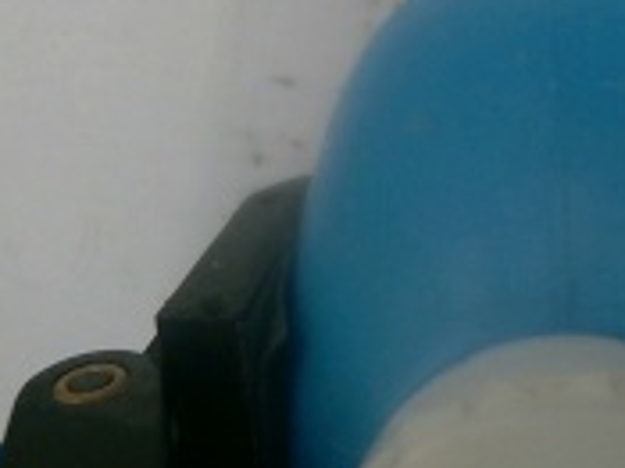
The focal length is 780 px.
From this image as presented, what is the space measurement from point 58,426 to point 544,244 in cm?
4.5

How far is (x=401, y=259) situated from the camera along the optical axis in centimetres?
7.9

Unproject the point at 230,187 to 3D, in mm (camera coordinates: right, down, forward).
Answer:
(-30, -18, 311)

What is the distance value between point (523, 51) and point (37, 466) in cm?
6.2

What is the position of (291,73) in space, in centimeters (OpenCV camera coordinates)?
(-0.7, -6.1, 29.7)

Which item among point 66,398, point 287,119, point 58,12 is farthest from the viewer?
point 58,12

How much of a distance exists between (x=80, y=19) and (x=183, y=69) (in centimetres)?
4.7

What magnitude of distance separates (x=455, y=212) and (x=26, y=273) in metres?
0.30

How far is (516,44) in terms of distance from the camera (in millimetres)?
86

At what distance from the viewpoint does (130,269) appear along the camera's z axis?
0.33 m

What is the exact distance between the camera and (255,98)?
0.993 ft

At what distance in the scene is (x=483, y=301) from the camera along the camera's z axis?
0.07m

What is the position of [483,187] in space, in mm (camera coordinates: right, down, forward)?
(17, -5, 77)

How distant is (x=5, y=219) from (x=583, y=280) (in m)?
0.31

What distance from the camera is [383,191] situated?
8.4cm

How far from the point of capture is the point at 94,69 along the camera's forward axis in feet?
1.05

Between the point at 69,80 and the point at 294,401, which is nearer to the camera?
the point at 294,401

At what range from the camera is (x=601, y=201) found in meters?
0.07

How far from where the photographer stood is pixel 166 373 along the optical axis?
7.9 centimetres

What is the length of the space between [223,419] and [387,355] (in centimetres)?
1.7

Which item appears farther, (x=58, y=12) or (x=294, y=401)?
(x=58, y=12)

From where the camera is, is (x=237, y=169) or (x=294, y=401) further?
(x=237, y=169)

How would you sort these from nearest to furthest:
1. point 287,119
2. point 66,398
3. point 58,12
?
point 66,398 < point 287,119 < point 58,12
